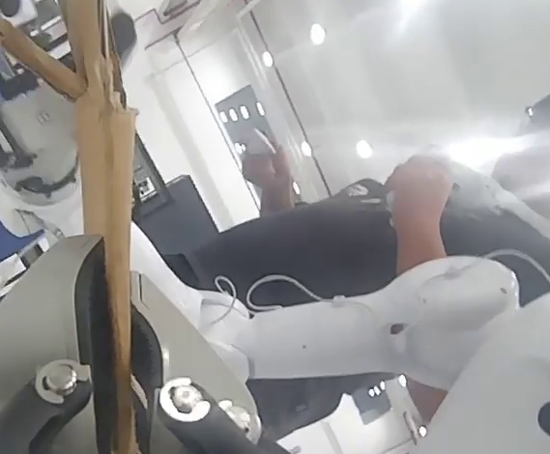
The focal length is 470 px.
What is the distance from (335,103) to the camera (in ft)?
24.266

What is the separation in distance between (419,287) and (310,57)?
7309 mm

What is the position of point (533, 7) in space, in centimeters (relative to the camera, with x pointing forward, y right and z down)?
(539.4, 238.8, -206.9)

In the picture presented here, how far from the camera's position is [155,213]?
196.3 centimetres

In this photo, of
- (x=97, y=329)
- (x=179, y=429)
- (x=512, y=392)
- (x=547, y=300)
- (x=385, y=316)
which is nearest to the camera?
(x=179, y=429)

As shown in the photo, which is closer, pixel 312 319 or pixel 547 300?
pixel 547 300

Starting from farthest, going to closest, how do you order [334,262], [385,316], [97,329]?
[334,262] > [385,316] > [97,329]

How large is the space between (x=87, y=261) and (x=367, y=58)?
715.1 centimetres

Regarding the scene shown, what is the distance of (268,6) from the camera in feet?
25.134

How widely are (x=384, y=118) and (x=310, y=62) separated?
142.4 cm

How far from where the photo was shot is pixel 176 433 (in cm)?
7.8

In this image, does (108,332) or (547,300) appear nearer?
(108,332)

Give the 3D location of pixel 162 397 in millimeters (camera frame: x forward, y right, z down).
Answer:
(83, -20, 32)

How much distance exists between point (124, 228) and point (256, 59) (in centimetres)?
816.3

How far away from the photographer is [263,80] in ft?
25.774

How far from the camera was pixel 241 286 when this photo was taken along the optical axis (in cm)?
86.1

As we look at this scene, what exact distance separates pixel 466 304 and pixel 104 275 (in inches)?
18.72

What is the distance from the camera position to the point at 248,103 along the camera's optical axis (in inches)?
307.51

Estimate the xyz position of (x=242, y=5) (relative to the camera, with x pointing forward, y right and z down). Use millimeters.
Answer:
(7797, -526, -3466)

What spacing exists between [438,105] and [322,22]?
78.91 inches

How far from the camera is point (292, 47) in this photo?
7622 mm

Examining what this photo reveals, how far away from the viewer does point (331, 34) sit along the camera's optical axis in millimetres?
7062
